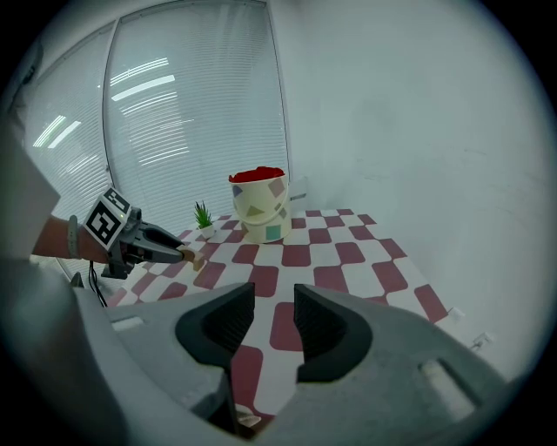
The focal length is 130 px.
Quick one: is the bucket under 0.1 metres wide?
No.

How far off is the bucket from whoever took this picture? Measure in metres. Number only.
0.348

